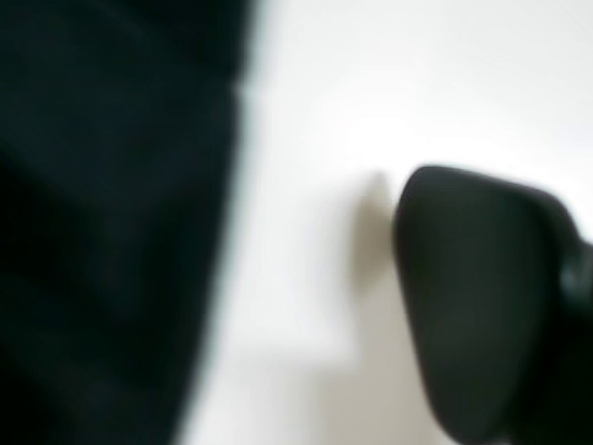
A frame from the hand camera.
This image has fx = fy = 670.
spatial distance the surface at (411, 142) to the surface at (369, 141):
0.009 meters
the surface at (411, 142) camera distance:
0.153 meters
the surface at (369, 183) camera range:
0.150 meters
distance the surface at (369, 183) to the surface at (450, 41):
0.035 meters
